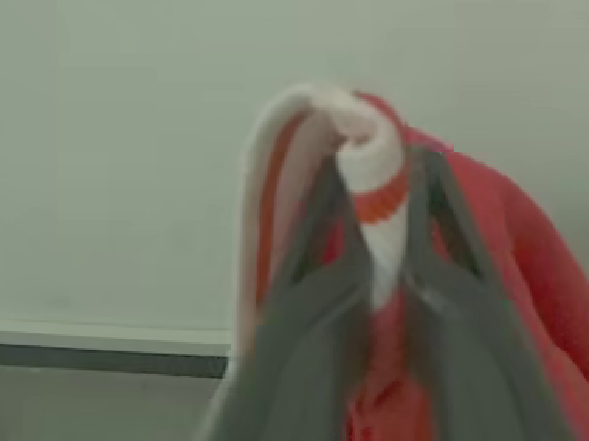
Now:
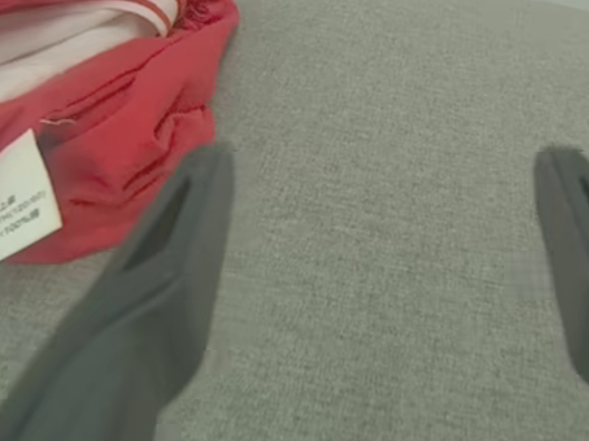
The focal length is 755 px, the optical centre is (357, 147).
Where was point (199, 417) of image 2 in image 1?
out of view
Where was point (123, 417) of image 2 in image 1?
on the gripper
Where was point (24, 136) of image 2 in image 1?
out of view
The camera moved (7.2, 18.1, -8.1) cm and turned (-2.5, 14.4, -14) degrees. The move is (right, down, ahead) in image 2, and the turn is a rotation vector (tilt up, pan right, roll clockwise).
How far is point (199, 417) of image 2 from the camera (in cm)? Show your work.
In image 1: out of view, so can't triangulate
Depth by eye ≈ 19.3 cm
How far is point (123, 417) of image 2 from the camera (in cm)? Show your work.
In image 1: it moves with the camera, so can't triangulate
Depth by eye ≈ 7.1 cm
